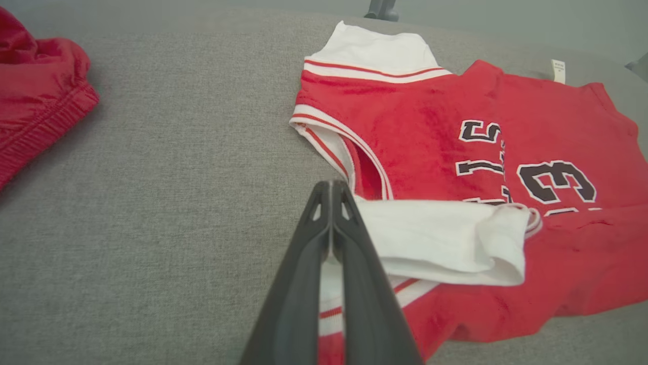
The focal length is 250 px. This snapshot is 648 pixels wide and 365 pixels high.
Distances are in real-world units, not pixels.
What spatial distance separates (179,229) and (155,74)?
150 mm

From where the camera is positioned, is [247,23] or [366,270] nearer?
[366,270]

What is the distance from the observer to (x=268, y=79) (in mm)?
232

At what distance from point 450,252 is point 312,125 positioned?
0.418 ft

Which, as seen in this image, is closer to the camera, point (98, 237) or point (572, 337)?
point (98, 237)

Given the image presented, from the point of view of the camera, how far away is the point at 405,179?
7.64 inches

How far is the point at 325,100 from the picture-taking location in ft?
0.69

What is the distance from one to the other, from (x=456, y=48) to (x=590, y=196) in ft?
0.76

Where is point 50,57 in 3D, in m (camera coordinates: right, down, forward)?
(-0.205, -0.088, 0.173)

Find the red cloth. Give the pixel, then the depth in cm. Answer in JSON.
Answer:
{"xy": [445, 243], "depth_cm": 13.1}

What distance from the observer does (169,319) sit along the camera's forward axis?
13.6 cm

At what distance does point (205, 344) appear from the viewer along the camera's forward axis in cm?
13.4

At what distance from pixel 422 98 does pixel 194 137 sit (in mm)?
207

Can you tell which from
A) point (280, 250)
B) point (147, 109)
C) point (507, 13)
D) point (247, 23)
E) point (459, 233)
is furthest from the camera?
point (507, 13)

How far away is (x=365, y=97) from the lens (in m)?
0.23

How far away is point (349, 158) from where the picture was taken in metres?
0.19

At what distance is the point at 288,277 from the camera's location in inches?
2.51

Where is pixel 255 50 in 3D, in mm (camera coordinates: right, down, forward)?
(-70, -128, 253)
